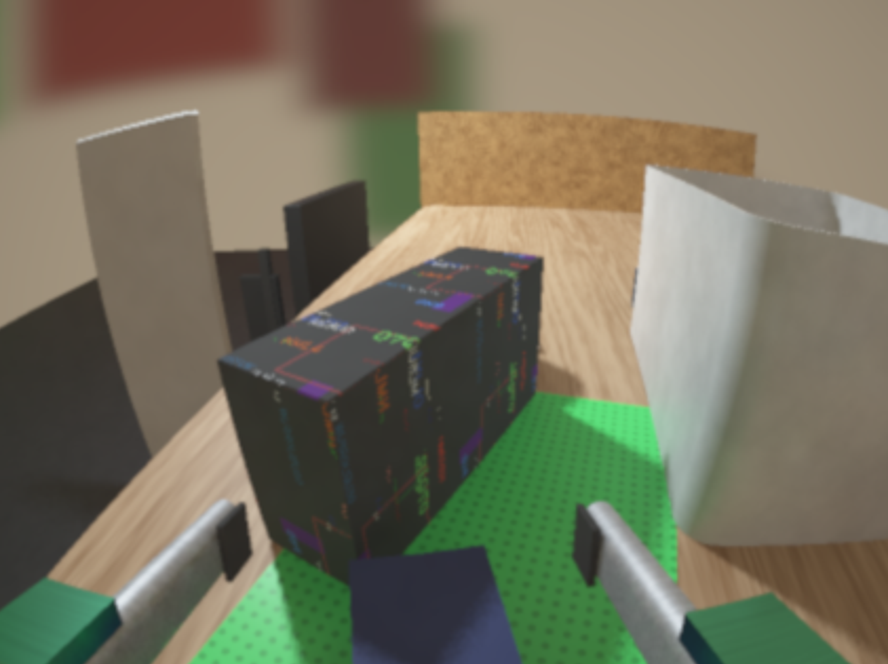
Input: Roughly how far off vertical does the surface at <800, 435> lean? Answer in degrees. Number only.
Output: 0
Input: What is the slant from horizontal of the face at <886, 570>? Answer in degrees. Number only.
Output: 0
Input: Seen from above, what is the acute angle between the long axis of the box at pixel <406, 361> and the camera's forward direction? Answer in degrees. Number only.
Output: 31
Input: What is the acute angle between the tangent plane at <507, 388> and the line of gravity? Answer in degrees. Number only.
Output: 0
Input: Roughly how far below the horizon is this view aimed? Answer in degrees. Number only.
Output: 23
